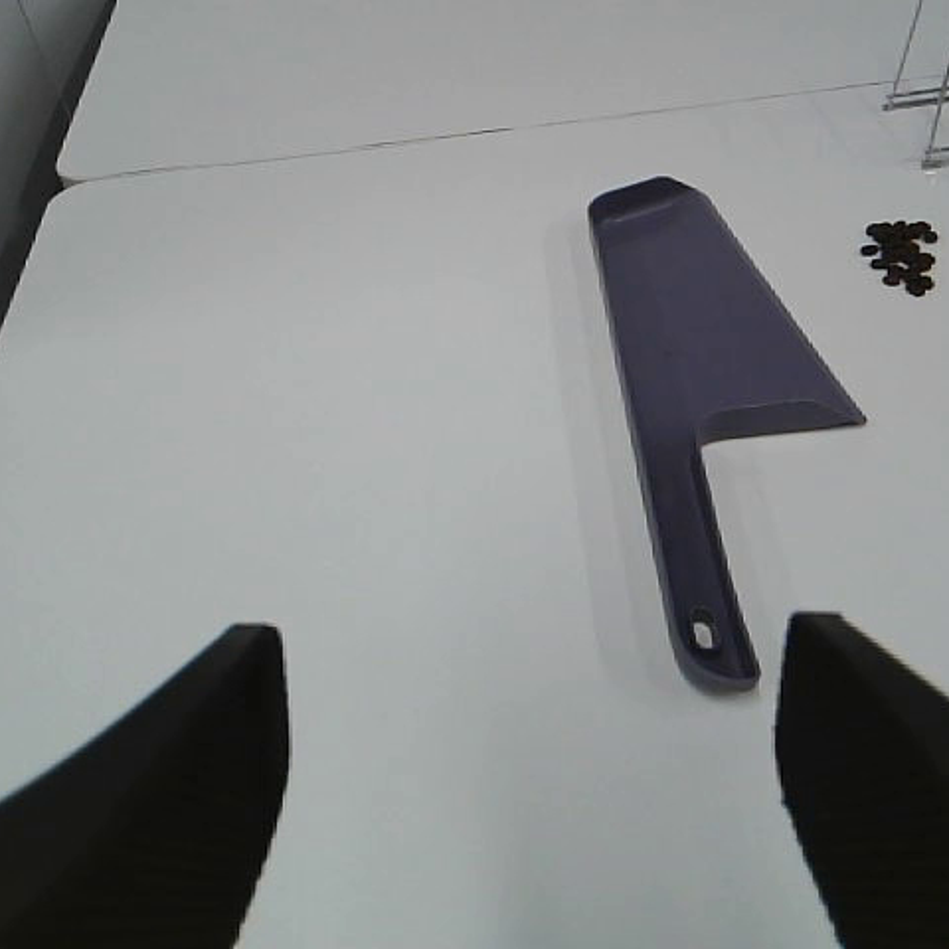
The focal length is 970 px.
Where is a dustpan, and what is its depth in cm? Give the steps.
Position in the image: (716, 346)
Endpoints: (632, 448), (855, 404)
Span in the image = sqrt((855 - 632)^2 + (448 - 404)^2) = 227 px
Actual span: about 11.4 cm
Depth = focal length * actual span / span in the image = 970 * 11.4 / 227 = 48.7 cm
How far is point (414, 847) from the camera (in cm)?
35.6
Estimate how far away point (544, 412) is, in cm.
49.5
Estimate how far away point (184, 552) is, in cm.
45.0
